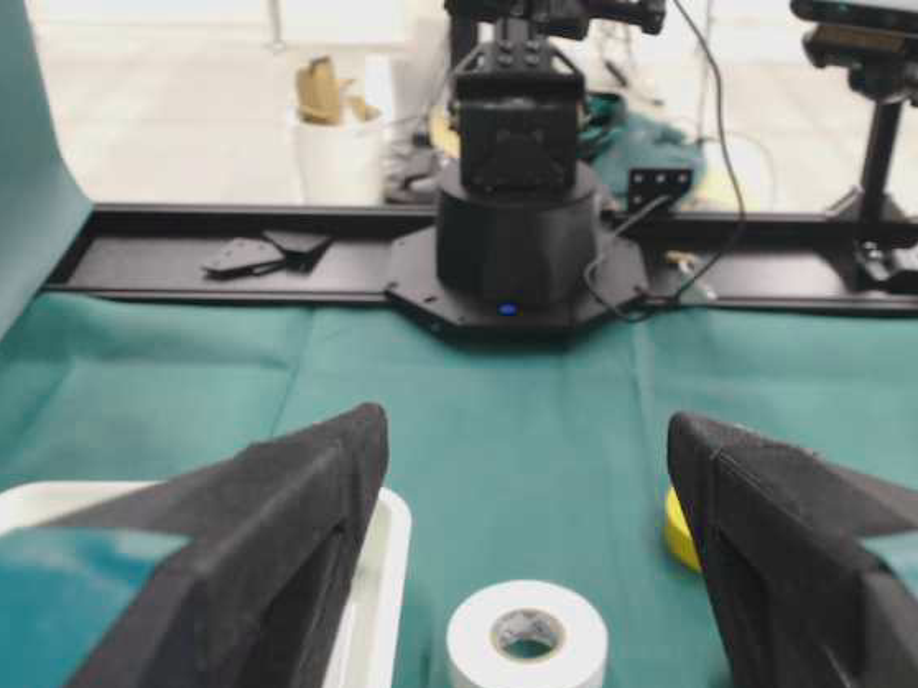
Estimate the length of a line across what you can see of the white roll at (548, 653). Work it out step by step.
True size: about 7.4 cm
Opposite edges: (448, 653), (606, 653)
Apparent size = 606 - 448 = 158 px
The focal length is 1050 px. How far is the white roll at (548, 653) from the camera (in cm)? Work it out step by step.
Depth = focal length * true size / apparent size = 1050 * 7.4 / 158 = 49.2 cm
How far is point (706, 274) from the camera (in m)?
0.887
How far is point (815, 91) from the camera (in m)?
3.488
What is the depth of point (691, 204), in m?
1.047
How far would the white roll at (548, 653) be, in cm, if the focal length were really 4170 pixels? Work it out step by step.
Depth = focal length * true size / apparent size = 4170 * 7.4 / 158 = 195.3 cm
